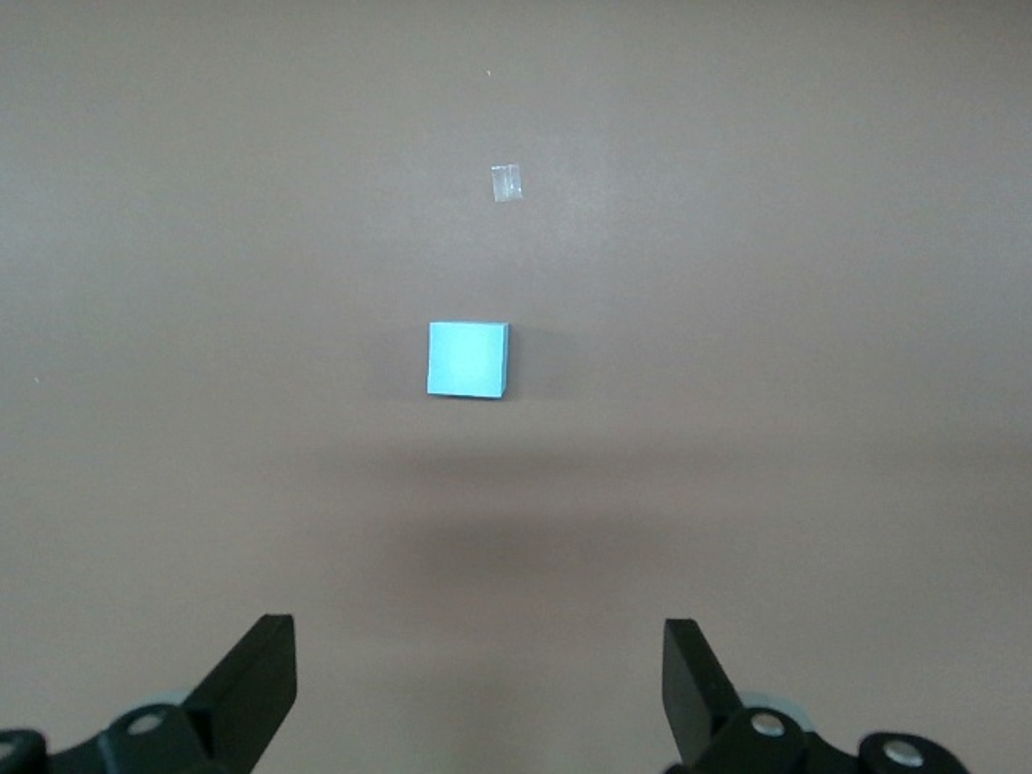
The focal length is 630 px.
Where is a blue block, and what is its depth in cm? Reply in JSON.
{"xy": [468, 350], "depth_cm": 52.0}
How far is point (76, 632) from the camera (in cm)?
61.6
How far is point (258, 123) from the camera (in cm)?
54.0
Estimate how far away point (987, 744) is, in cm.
60.8
